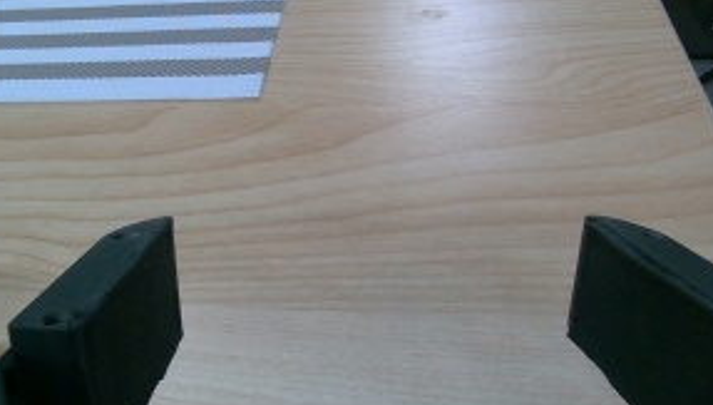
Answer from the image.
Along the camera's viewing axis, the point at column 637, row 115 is 19.2 cm out.
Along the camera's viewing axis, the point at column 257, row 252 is 16.5 cm out.
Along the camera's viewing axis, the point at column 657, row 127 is 18.8 cm out.
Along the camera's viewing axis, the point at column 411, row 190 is 17.7 cm out.
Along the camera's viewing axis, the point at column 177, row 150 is 19.6 cm out.
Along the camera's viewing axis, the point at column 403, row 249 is 16.3 cm out.
